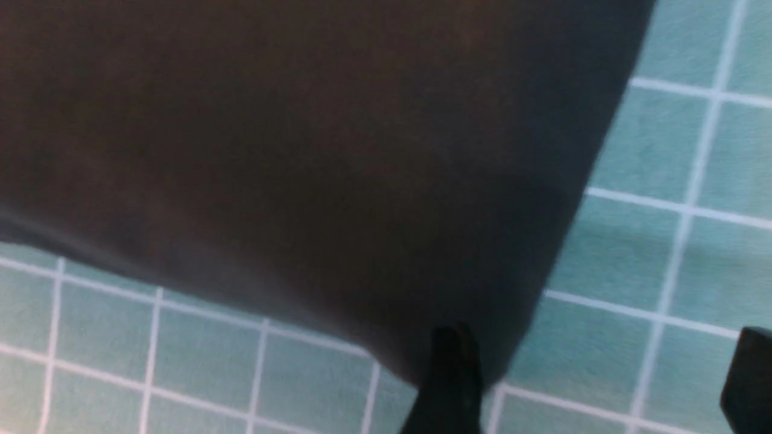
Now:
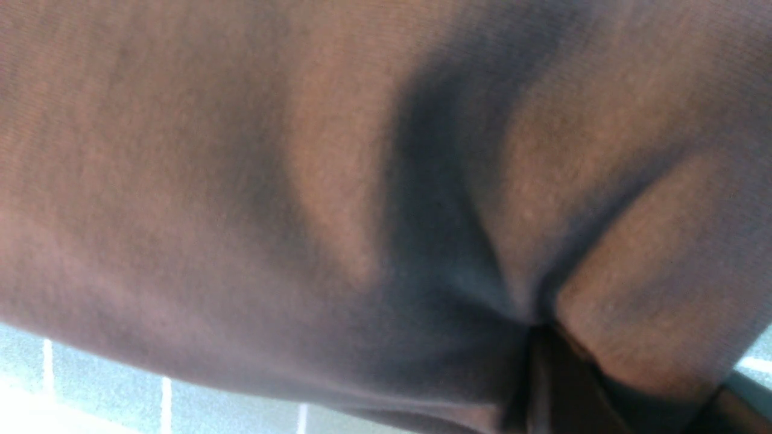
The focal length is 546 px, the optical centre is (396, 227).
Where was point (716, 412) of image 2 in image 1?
on the gripper
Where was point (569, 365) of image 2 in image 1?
on the gripper
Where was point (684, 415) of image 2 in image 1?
on the gripper
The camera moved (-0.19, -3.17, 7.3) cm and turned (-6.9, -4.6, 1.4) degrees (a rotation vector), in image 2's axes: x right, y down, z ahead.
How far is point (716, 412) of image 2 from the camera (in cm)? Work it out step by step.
Match in image 1: it moves with the camera, so can't triangulate
Estimated depth ≈ 8.2 cm
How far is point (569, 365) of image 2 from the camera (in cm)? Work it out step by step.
Match in image 1: it moves with the camera, so can't triangulate
Estimated depth ≈ 8.9 cm
